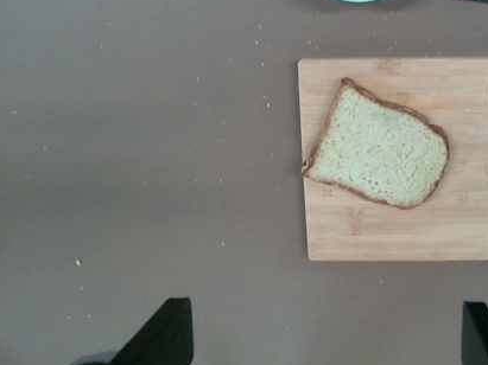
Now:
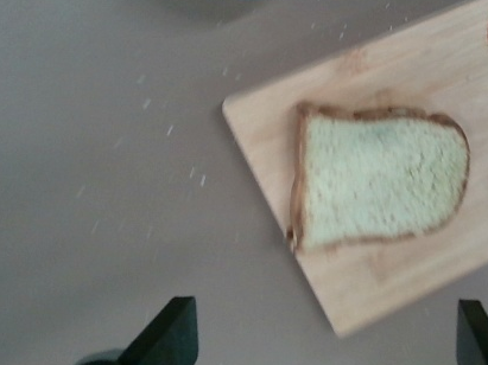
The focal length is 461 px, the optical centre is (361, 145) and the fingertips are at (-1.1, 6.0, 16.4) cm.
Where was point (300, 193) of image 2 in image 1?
[322, 135]
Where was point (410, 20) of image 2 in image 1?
[440, 55]
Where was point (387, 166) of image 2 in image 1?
[385, 143]
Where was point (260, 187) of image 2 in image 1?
[300, 122]
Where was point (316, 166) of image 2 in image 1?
[338, 121]
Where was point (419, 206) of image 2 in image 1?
[398, 184]
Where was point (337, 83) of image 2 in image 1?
[374, 76]
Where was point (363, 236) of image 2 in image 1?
[351, 186]
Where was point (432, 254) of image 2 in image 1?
[398, 230]
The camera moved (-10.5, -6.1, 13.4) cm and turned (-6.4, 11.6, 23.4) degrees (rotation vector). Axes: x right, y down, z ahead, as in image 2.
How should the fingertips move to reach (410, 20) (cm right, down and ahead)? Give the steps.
Match in image 1: (440, 55)
Lens distortion: small
With the camera's turn undone = (440, 55) rotated by (6.4, -11.6, -23.4) degrees = (296, -4)
Parallax in x = 296 - 410 = -114 px
Pixels from centre = 296 - 361 = -65 px
Depth = (focal length · move right - pixels from centre · move ahead) / parallax = (461 · (-10.5) - (-65) · 13.4) / (-114) = (-4840.5 - (-871)) / (-114) = -3969.5 / (-114) = 34.8 cm
Right of the camera = (x - centre x) · depth / focal length = (410 - 361) · 34.8 / 461 = 3.7 cm
Down from the camera = (y - centre y) · depth / focal length = (20 - 145) · 34.8 / 461 = -9.4 cm
From the fingertips = (right, down, depth) - fingertips = (3.7, -9.4, 34.8) - (-1.1, 6.0, 16.4) = (4.8, -15.4, 18.4) cm
Would the fingertips close on that exact spot? no
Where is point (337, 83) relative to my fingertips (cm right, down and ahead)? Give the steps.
Match in image 1: (374, 76)
Lens distortion: small
With the camera's turn undone = (374, 76) rotated by (6.4, -11.6, -23.4) degrees = (241, 41)
Parallax in x = 241 - 337 = -96 px
Pixels from centre = 241 - 361 = -120 px
Depth = (focal length · move right - pixels from centre · move ahead) / parallax = (461 · (-10.5) - (-120) · 13.4) / (-96) = (-4840.5 - (-1608)) / (-96) = -3232.5 / (-96) = 33.7 cm
Right of the camera = (x - centre x) · depth / focal length = (337 - 361) · 33.7 / 461 = -1.8 cm
Down from the camera = (y - centre y) · depth / focal length = (83 - 145) · 33.7 / 461 = -4.5 cm
From the fingertips = (right, down, depth) - fingertips = (-1.8, -4.5, 33.7) - (-1.1, 6.0, 16.4) = (-0.7, -10.5, 17.3) cm
Would the fingertips close on that exact spot? no
